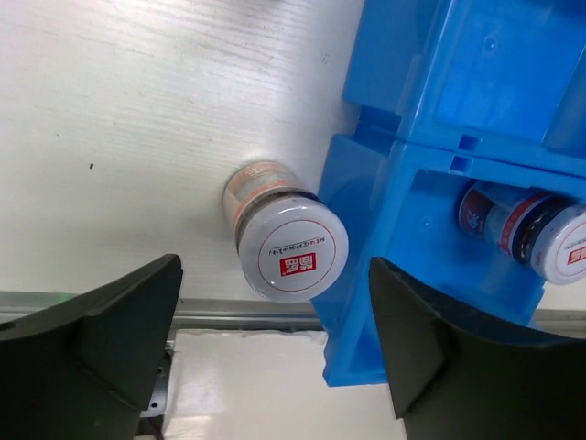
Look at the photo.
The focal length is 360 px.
Would you say the blue bin located at column 476, row 82 is behind the red-marked jar located at column 286, row 248, depth-wise, from the camera's view? Answer yes or no. Yes.
is the camera less than 11cm away from the counter located at column 138, row 110
Answer yes or no. No.
What's the depth of point column 409, row 50 in this frame, in centimetres? Roughly 18.2cm.
checking depth order, point column 338, row 223 or point column 271, row 28 nearer the camera? Point column 338, row 223 is nearer the lens.
distance the counter located at column 138, row 110 and the red-marked jar located at column 286, row 248
In centimetres, please. 13.6cm or so.
What depth would a depth sensor at the camera report for point column 262, row 263, in centimetres? Roughly 19.1cm from the viewpoint.
From where this photo was taken, how far away is point column 224, row 241, in centimetres? Around 28.6cm.
camera to point column 203, row 152 distance pls
In centimetres, please. Point column 203, row 152 sits about 25.4cm away.
